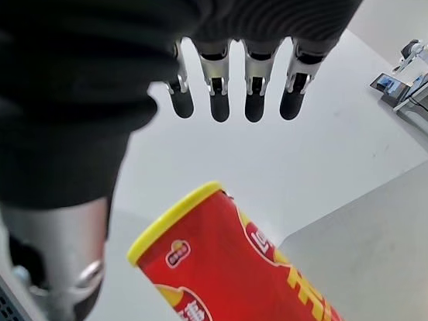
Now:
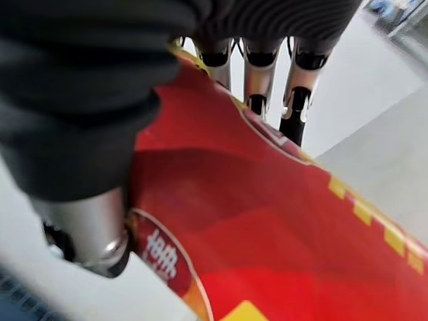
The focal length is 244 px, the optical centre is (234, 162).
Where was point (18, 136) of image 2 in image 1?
on the gripper
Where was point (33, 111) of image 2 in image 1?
on the gripper
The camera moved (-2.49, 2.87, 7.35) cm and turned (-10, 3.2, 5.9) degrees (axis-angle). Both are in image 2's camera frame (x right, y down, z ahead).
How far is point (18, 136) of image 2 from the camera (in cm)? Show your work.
Same point in image 1: it moves with the camera, so can't triangulate
Estimated depth ≈ 4.9 cm
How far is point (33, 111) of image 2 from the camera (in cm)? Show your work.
Same point in image 1: it moves with the camera, so can't triangulate
Estimated depth ≈ 4.9 cm
